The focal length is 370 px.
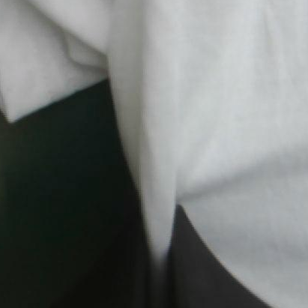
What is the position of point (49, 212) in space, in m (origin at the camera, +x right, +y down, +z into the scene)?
(-0.033, 0.018, 0.118)

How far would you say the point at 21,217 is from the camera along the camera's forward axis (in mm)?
118

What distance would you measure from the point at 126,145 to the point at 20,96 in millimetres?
33

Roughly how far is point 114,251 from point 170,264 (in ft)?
0.044

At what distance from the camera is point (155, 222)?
104 millimetres

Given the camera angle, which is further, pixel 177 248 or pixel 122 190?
pixel 122 190

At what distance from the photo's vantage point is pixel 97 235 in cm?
12.0

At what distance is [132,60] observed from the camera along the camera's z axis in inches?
4.10

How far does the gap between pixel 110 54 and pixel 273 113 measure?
0.052 m

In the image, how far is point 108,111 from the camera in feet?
0.357

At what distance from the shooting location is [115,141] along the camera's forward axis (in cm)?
11.1

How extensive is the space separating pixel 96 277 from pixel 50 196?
4.4 centimetres

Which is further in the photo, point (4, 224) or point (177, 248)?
point (4, 224)

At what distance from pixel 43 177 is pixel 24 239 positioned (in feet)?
0.073

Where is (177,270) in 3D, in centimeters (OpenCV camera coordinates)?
(0.5, 2.5, 8.1)

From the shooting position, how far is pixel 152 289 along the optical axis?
9.8 centimetres

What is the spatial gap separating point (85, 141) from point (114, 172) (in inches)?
0.50

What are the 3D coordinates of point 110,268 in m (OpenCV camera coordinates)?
(-0.009, 0.025, 0.082)

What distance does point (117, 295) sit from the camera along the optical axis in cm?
7.1

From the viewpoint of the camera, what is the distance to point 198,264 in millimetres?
83
